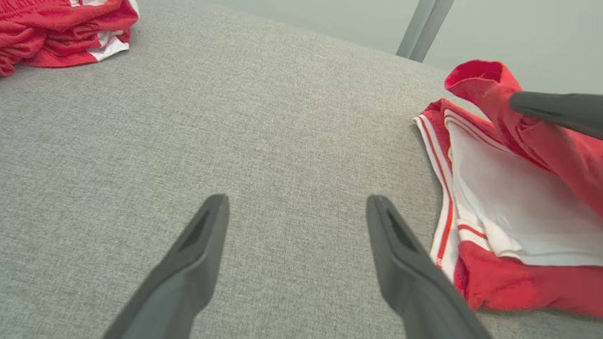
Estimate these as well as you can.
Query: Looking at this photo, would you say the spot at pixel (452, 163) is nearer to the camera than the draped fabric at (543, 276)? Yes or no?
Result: no
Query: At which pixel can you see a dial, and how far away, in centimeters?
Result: I don't see the dial anywhere in the frame.
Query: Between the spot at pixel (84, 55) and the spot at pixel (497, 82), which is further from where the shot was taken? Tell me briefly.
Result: Probably the spot at pixel (84, 55).
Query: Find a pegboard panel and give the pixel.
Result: No pegboard panel in view, so I can't say.
